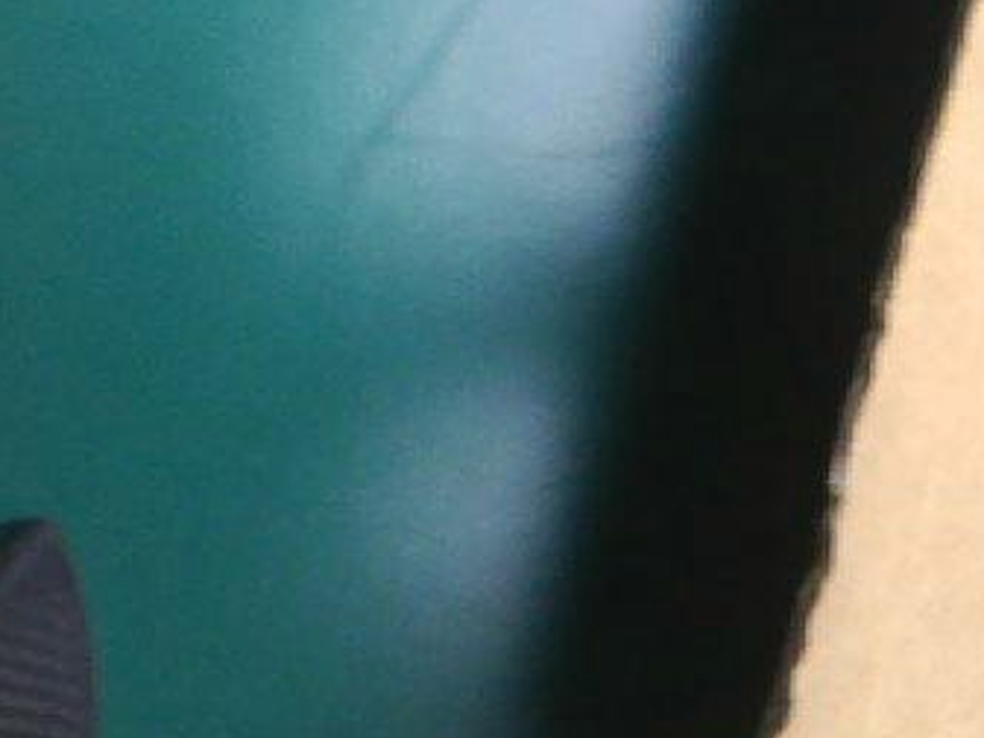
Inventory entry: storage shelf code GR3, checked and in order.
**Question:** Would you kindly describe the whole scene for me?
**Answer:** This is a blurry close-up of a smooth teal-green surface with soft, pale reflections on it. A broad black band runs diagonally down its right side, with a plain beige surface beyond. A dark grey, ridged tip, probably part of the gripper, shows at the lower left.

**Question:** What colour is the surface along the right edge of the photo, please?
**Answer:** It is a pale beige or light tan colour.

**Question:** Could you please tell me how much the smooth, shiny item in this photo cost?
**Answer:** I'm sorry, but the photo doesn't show what it cost, so I can't tell.

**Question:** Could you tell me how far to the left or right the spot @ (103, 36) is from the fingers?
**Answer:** Estimate: 6.4 cm left.

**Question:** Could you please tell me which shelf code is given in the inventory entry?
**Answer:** The shelf code given in the entry is GR3.

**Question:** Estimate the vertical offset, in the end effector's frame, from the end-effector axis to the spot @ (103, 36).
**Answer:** That's 2.8 cm up, gripper frame.

